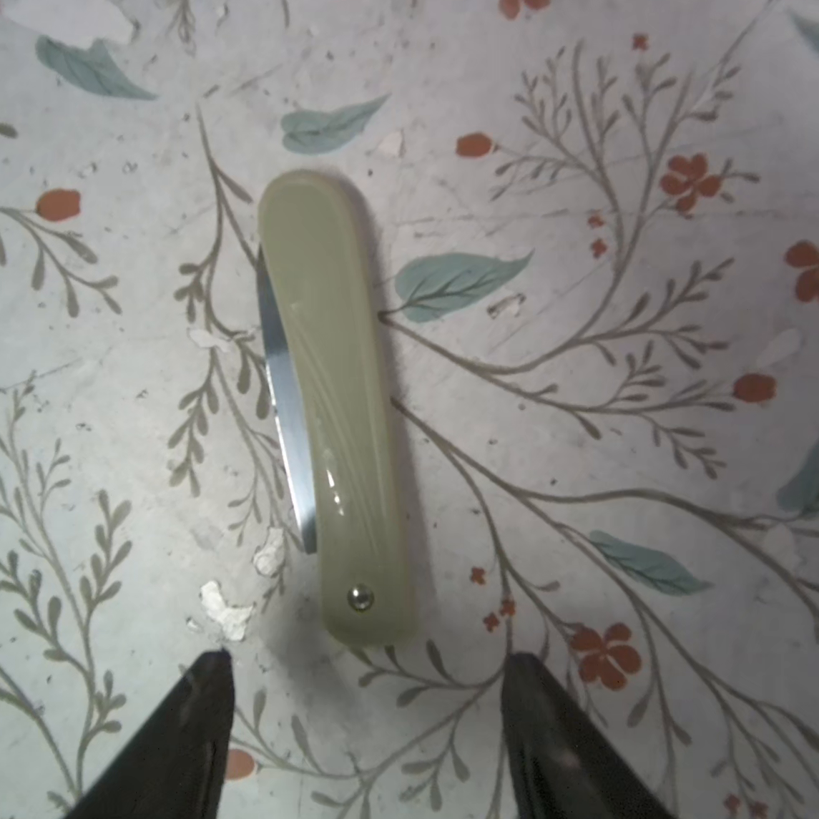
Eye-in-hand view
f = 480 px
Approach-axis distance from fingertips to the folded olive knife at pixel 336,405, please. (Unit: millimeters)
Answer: Approx. 36 mm.
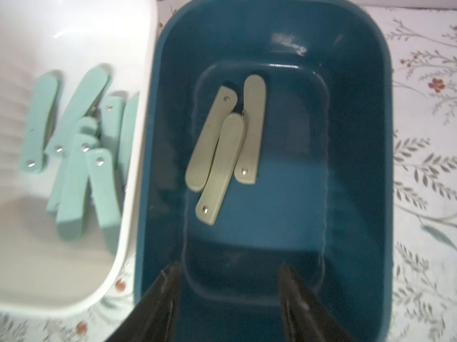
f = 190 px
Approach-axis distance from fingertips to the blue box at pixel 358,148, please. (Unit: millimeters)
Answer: Approx. 81 mm.
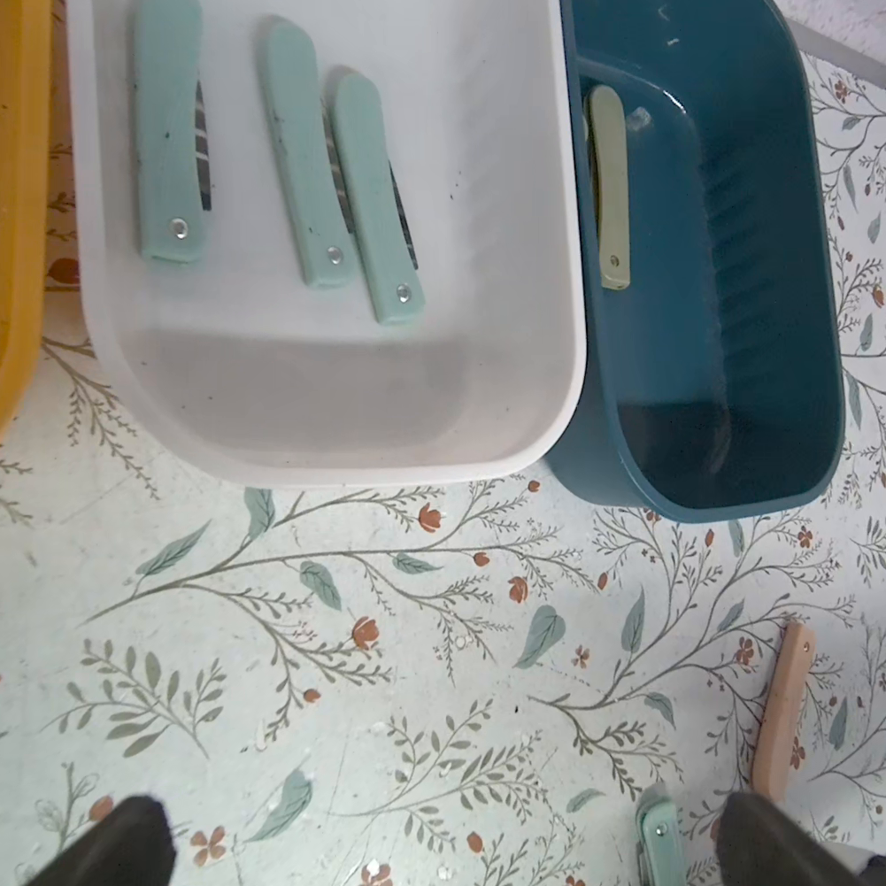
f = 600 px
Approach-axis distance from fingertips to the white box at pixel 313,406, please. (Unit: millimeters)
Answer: Approx. 159 mm.
